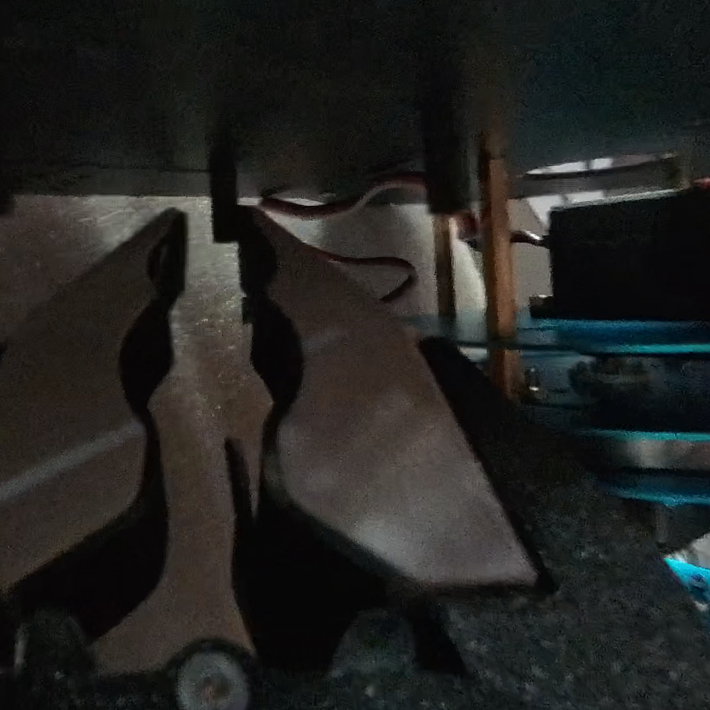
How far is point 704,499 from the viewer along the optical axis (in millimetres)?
142

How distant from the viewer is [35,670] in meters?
0.06

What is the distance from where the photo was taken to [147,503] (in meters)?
0.07

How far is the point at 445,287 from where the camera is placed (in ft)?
0.67

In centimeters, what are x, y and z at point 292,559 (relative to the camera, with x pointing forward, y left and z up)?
(7.6, 0.8, -2.3)

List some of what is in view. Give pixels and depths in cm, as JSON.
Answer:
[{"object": "black standoff", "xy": [225, 194], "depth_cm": 12.5}]

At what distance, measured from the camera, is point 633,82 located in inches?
3.62

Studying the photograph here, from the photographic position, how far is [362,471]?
0.257ft

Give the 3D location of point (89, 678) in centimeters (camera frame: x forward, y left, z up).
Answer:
(5.2, 2.2, -2.6)

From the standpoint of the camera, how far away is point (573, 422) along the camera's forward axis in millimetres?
152

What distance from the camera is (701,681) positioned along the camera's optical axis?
0.220 ft
